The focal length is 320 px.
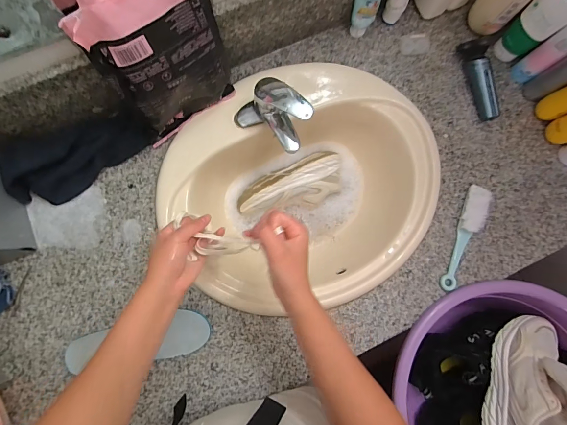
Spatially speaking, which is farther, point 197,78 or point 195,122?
point 195,122

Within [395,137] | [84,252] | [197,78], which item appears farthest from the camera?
[395,137]

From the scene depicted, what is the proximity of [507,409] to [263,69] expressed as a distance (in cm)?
76.1

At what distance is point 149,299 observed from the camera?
1.234ft

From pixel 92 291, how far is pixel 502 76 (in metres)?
0.902

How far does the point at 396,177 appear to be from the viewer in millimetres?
653

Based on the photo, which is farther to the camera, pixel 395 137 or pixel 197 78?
pixel 395 137

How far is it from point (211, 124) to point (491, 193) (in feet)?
1.817

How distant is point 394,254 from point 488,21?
494 mm

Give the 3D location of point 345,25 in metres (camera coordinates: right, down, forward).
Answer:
(0.128, -0.383, 0.653)

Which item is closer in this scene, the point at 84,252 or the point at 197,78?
the point at 197,78

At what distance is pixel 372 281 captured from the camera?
0.590 meters

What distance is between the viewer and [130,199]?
1.928 feet

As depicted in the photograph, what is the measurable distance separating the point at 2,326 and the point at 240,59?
63.7 centimetres

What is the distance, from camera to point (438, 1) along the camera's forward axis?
24.30 inches

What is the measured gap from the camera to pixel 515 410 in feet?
1.763

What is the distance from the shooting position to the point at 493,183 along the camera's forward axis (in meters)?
0.634

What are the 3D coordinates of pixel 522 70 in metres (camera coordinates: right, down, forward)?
(0.484, -0.288, 0.646)

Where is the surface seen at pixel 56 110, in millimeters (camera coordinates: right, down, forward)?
(-373, -168, 525)

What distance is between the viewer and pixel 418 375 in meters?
0.632

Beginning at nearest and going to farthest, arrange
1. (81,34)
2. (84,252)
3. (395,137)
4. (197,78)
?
1. (81,34)
2. (197,78)
3. (84,252)
4. (395,137)

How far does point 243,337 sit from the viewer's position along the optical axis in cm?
56.6

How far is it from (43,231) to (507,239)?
2.837 feet
